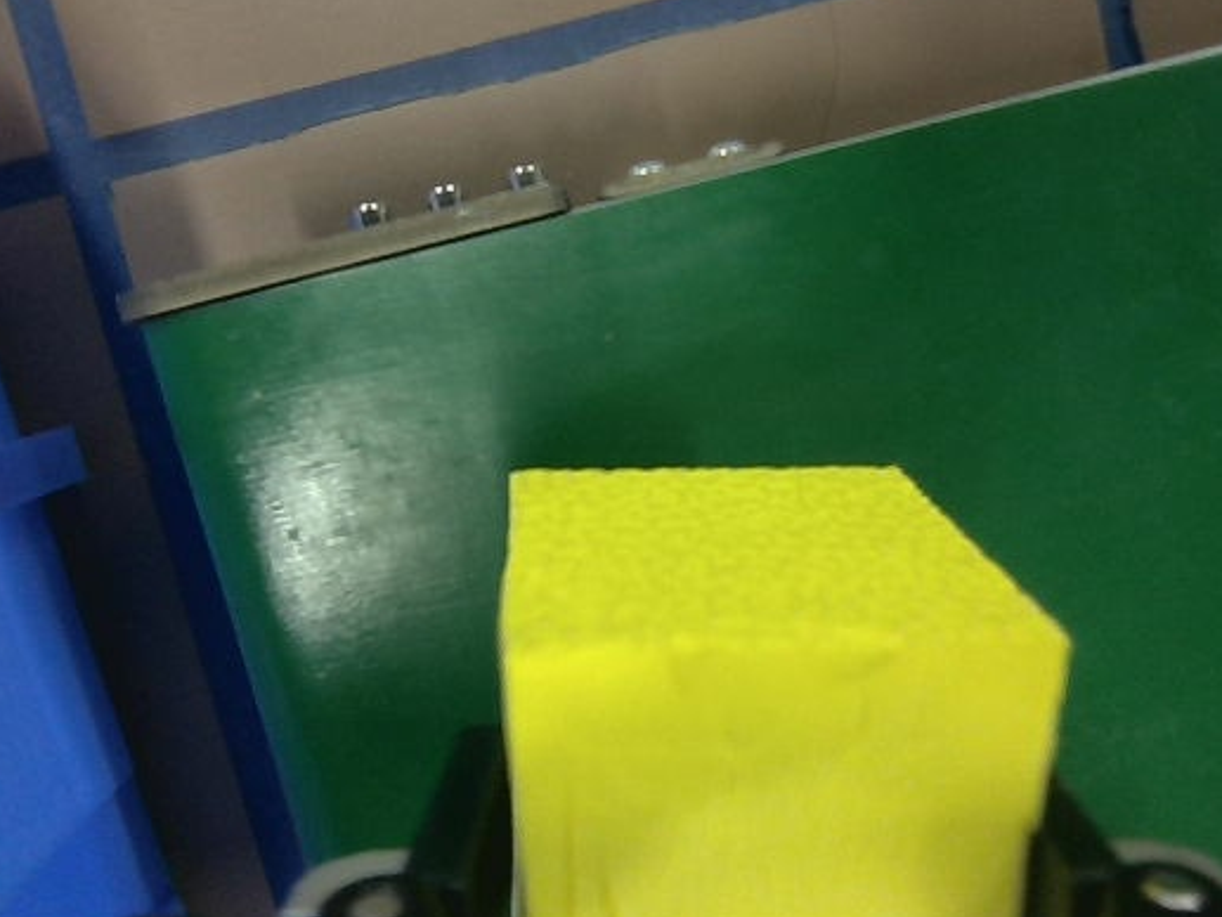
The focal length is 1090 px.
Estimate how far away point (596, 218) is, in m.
0.185
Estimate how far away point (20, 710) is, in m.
0.226
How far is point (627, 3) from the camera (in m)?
0.250
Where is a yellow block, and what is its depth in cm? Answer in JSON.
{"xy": [776, 688], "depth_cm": 12.2}
